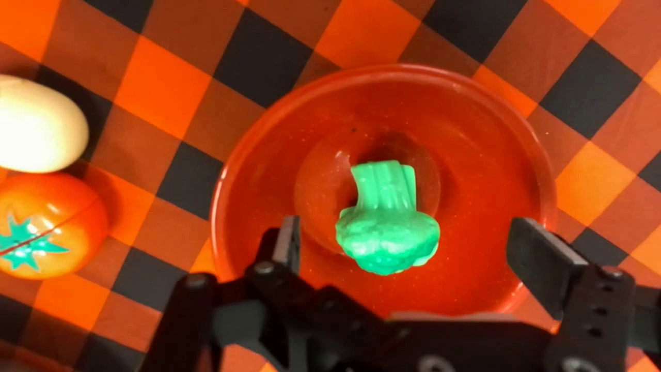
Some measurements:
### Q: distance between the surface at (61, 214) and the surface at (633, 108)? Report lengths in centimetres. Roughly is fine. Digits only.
31

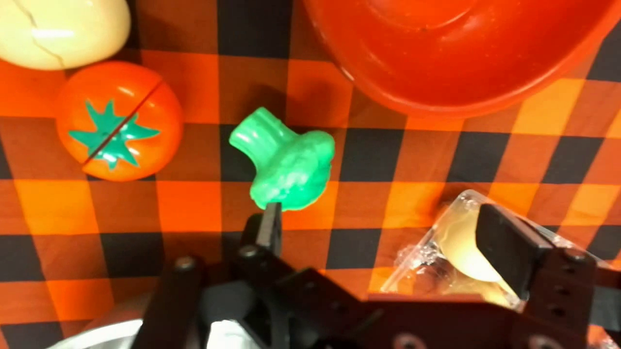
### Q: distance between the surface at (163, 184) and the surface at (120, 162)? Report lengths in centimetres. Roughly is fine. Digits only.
6

